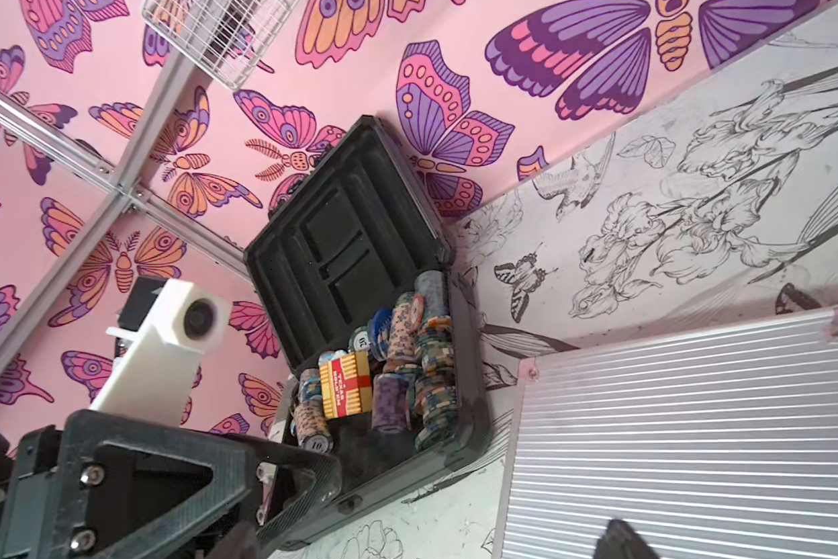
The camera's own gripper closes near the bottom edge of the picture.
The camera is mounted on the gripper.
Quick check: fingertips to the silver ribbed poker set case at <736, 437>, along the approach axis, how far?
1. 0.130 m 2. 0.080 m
1. 0.130 m
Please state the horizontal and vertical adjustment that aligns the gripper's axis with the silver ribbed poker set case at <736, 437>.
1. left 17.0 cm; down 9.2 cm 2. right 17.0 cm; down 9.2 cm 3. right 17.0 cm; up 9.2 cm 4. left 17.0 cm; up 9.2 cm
2. right 17.0 cm; down 9.2 cm
